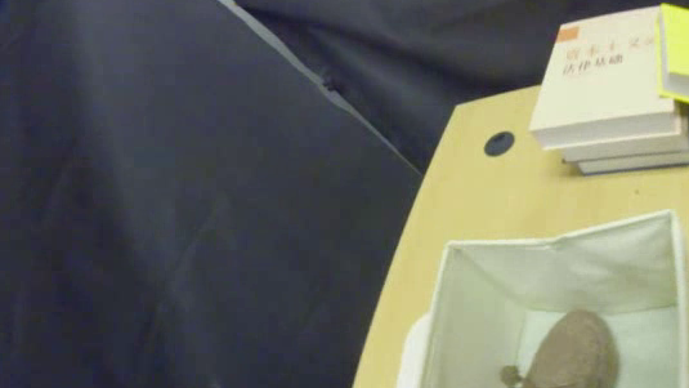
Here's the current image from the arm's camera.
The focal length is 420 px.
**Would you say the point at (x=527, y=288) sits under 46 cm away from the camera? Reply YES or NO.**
YES.

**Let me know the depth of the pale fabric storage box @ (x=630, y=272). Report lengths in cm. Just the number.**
26.3

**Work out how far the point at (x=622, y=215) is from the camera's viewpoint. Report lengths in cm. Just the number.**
40.7

